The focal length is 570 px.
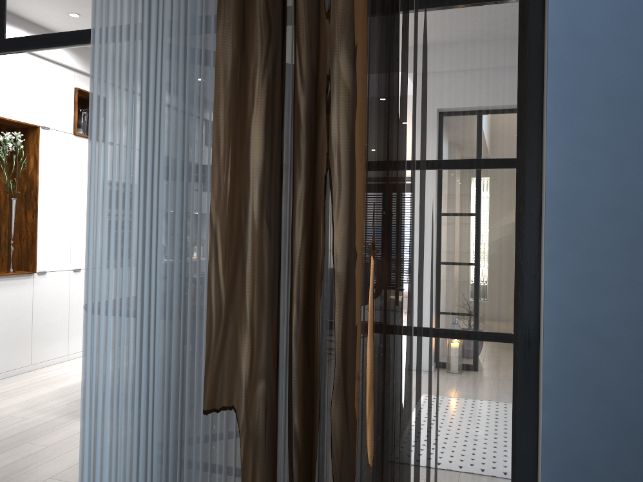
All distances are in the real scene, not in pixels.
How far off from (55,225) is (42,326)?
1.02 meters

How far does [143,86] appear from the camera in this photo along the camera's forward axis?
5.75 ft

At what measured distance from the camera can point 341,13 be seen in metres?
1.51

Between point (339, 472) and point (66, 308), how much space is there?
526 centimetres

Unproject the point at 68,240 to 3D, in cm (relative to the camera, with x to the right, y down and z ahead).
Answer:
(-266, -1, 600)

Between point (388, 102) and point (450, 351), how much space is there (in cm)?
77

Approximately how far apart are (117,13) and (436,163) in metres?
1.11

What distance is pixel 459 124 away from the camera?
5.66ft

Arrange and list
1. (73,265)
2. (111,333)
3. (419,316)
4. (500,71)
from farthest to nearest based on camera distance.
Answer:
(73,265), (111,333), (500,71), (419,316)

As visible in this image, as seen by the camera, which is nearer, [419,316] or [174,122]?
[419,316]

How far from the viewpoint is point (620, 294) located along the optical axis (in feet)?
5.57

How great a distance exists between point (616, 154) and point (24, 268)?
546cm

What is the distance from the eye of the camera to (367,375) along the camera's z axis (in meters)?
1.50

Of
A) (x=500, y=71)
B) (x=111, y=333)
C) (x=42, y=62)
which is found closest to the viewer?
(x=500, y=71)

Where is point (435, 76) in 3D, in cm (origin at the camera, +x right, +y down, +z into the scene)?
(35, -51, 174)

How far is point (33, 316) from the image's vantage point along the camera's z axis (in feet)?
18.3

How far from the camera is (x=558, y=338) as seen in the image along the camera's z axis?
1750 mm

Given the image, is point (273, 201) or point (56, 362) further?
point (56, 362)

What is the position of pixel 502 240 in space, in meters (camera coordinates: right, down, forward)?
(0.53, 0.00, 1.69)

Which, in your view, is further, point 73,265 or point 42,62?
point 73,265

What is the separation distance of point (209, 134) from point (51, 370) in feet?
15.8

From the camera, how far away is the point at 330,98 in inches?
59.1

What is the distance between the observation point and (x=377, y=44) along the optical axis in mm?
1548
